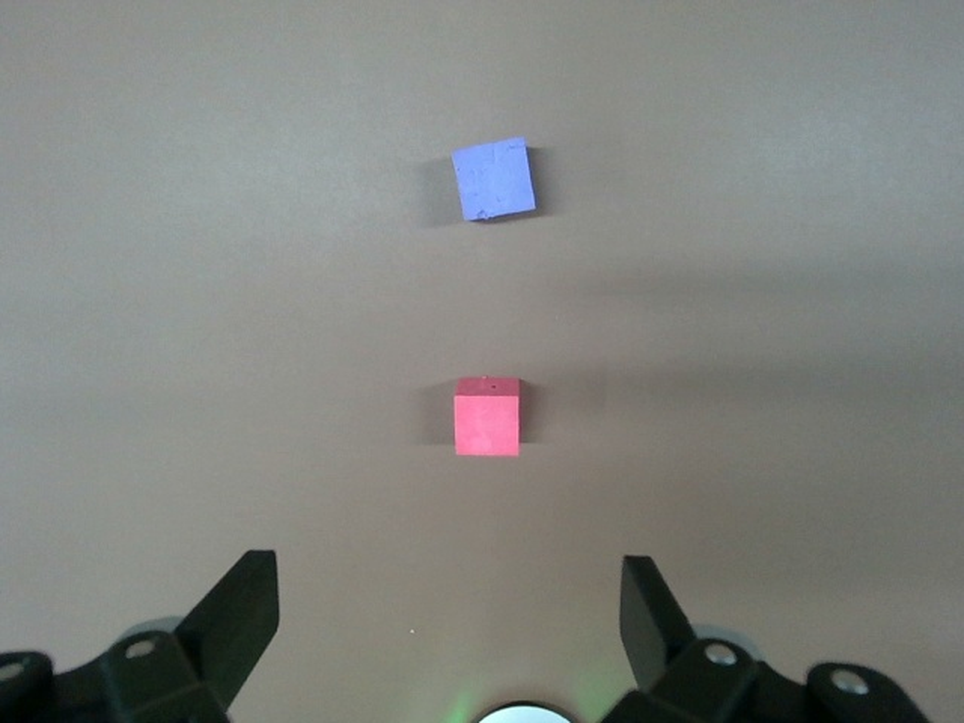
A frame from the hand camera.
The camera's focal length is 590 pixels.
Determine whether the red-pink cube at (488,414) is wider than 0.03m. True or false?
True
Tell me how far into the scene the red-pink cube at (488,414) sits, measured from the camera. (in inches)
21.3in
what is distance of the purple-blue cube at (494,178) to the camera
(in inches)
19.2in
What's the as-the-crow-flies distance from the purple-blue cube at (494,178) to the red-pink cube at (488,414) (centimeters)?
20.9cm
